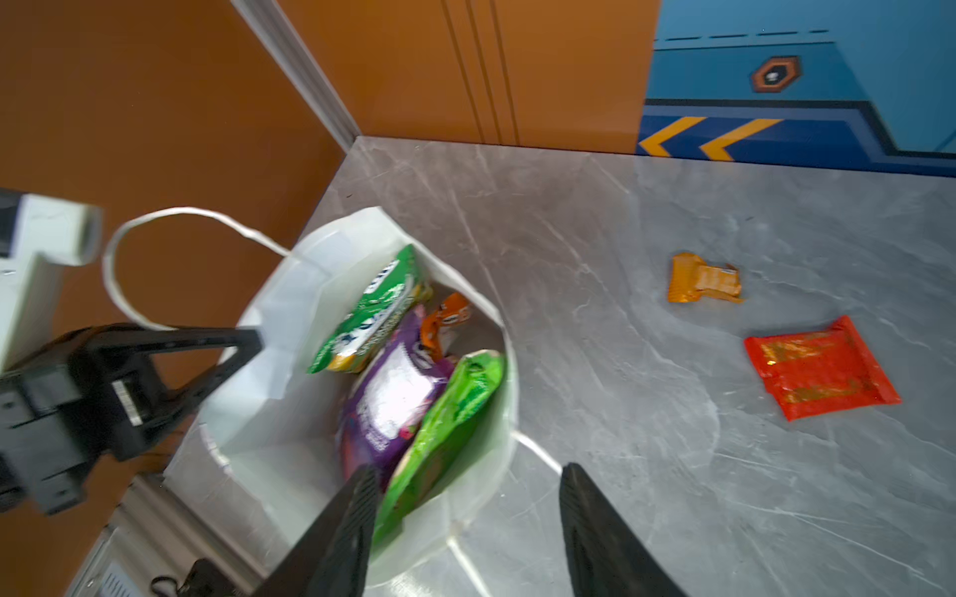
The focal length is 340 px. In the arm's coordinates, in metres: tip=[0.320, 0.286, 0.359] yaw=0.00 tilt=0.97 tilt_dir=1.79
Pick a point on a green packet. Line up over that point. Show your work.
Green packet: at (449, 421)
Where the gripper would land: (554, 473)
Error right in the image ≈ -0.060 m
Error up in the image ≈ 0.034 m
Image right, in the arm's axes = (cos(yaw), sin(yaw)) = (cos(0.00), sin(0.00)) = (1.000, 0.000)
Image up, in the arm's axes = (-sin(yaw), cos(yaw)) = (0.000, 1.000)
Move = error right · image right + error up · image up = -0.060 · (1.000, 0.000) + 0.034 · (0.000, 1.000) = (-0.060, 0.034) m
New position = tip + move = (0.320, 0.286) + (-0.060, 0.034) = (0.260, 0.320) m
Distance to move = √((-0.060)² + 0.034²) = 0.069 m
Lined up to begin with (within 0.02 m)? 0.069 ≥ 0.02, so no
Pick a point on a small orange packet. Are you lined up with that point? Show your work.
Small orange packet: at (698, 280)
Where the gripper would land: (554, 473)
Error right in the image ≈ 0.199 m
Error up in the image ≈ 0.197 m
Image right, in the arm's axes = (cos(yaw), sin(yaw)) = (cos(0.00), sin(0.00)) = (1.000, 0.000)
Image up, in the arm's axes = (-sin(yaw), cos(yaw)) = (0.000, 1.000)
Move = error right · image right + error up · image up = 0.199 · (1.000, 0.000) + 0.197 · (0.000, 1.000) = (0.199, 0.197) m
New position = tip + move = (0.320, 0.286) + (0.199, 0.197) = (0.519, 0.483) m
Distance to move = √(0.199² + 0.197²) = 0.280 m
Lined up (within 0.02 m)? 0.280 ≥ 0.02, so no
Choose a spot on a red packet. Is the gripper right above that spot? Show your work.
Red packet: at (821, 371)
Where the gripper would land: (554, 473)
Error right in the image ≈ 0.277 m
Error up in the image ≈ 0.085 m
Image right, in the arm's axes = (cos(yaw), sin(yaw)) = (cos(0.00), sin(0.00)) = (1.000, 0.000)
Image up, in the arm's axes = (-sin(yaw), cos(yaw)) = (0.000, 1.000)
Move = error right · image right + error up · image up = 0.277 · (1.000, 0.000) + 0.085 · (0.000, 1.000) = (0.277, 0.085) m
New position = tip + move = (0.320, 0.286) + (0.277, 0.085) = (0.597, 0.371) m
Distance to move = √(0.277² + 0.085²) = 0.290 m
Lined up (within 0.02 m)? 0.290 ≥ 0.02, so no
